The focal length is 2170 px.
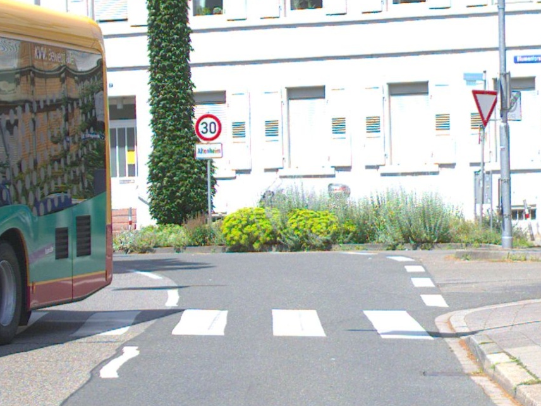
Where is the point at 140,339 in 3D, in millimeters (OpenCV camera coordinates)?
(-1188, 1242, 19913)

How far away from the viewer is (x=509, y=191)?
42.0 m

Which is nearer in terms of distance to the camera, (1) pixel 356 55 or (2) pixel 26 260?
(2) pixel 26 260

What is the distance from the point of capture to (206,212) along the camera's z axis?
46.6m

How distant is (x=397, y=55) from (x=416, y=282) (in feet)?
71.9

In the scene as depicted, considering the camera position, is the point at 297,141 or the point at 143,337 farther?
the point at 297,141

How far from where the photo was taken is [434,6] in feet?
163

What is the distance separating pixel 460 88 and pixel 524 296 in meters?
23.6

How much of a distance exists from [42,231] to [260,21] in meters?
31.7

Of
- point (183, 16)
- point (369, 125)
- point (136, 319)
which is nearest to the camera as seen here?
point (136, 319)

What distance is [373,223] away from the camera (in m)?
42.8

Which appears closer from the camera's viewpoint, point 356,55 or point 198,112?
point 198,112

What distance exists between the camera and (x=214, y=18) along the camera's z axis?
5211cm

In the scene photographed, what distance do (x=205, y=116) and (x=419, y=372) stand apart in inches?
1163

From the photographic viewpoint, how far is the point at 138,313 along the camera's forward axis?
23.7m

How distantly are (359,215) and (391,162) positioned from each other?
7154 mm

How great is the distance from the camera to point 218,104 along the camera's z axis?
171 ft

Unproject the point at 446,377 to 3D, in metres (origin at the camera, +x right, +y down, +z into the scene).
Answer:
(1.38, 1.36, 16.96)

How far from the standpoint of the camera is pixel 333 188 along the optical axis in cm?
4460

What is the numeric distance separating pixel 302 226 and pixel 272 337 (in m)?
23.2

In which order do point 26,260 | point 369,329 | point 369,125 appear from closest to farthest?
point 26,260 → point 369,329 → point 369,125

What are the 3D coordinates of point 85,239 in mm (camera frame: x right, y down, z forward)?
(-1802, 353, 21204)

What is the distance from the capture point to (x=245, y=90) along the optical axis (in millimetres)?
51616
